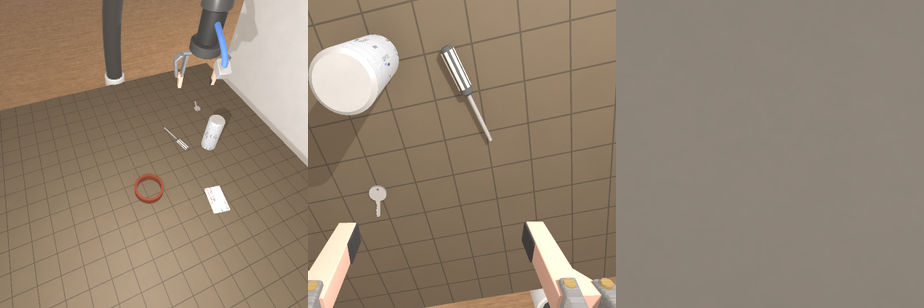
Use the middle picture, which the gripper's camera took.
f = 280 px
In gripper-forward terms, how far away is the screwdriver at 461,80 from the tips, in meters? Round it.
Approx. 0.21 meters.
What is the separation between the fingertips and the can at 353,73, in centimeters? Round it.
14 centimeters.
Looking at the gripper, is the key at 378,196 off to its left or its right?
Looks like left.
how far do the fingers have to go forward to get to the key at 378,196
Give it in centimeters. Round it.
24 centimeters.
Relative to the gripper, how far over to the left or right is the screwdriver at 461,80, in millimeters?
About 24 millimeters to the right.
